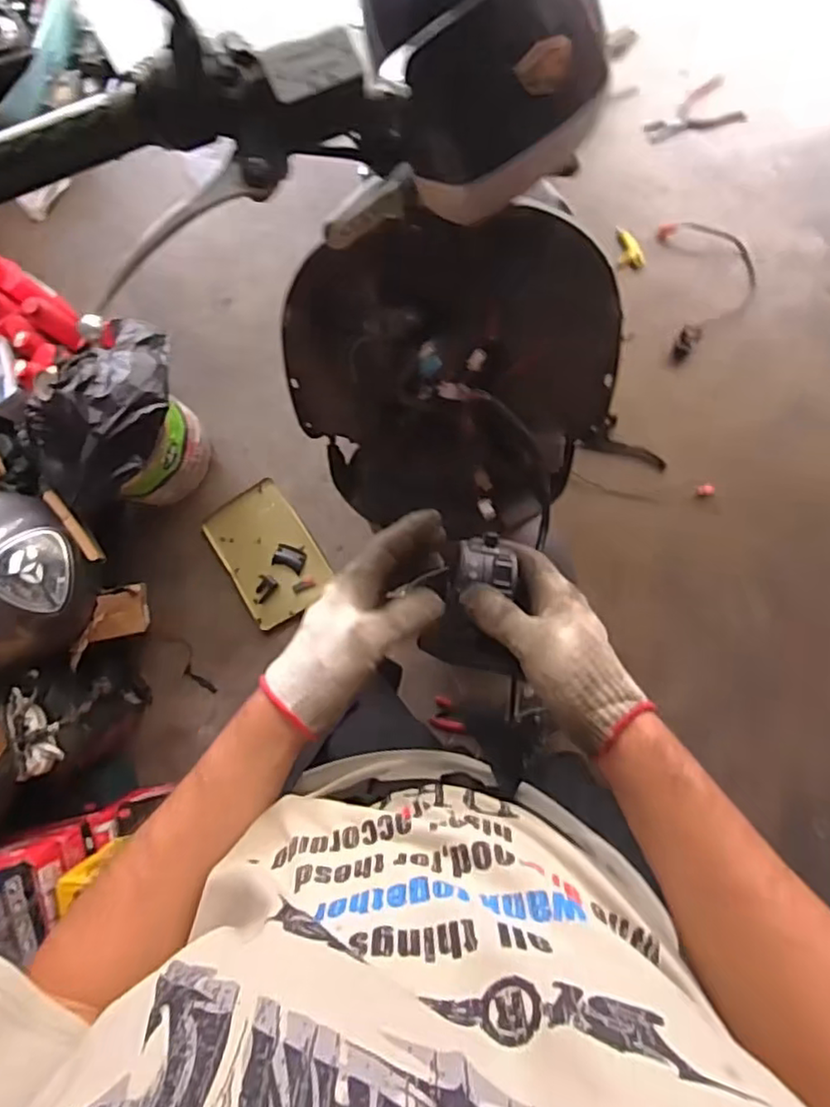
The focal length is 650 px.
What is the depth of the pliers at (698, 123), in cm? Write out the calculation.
Edges: (642, 132), (725, 81)
Real size parallel to the image plane ~ 21.3 cm
Size in pixels = sqrt((725 - 642)**2 + (132 - 81)**2) = 97 px
Depth = focal length * real size / size in pixels = 650 * 21.3 / 97 = 142.7 cm
